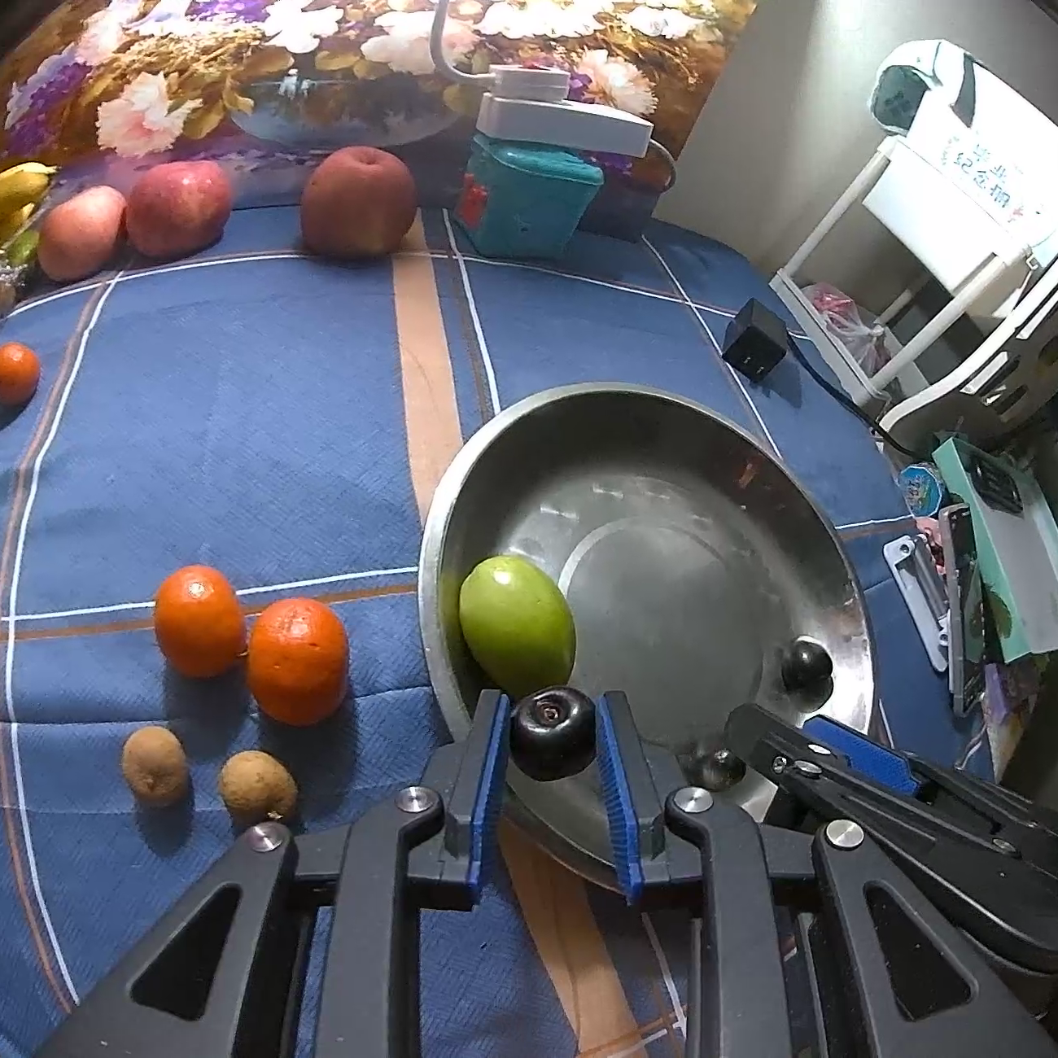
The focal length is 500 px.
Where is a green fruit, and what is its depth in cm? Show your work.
Position in the image: (518, 626)
Opposite edges: (465, 642), (567, 607)
Span in pixels = sqrt((567 - 465)^2 + (642 - 607)^2) = 108 px
Real span: about 3.6 cm
Depth = focal length * real span / span in pixels = 500 * 3.6 / 108 = 16.7 cm
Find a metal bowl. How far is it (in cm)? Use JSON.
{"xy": [690, 556], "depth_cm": 24.7}
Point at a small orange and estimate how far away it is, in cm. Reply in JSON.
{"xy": [296, 640], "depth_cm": 13.2}
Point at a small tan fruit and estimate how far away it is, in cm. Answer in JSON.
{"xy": [156, 773], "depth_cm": 11.2}
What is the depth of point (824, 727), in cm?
16.8
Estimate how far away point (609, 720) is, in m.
0.110
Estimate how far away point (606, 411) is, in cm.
23.2
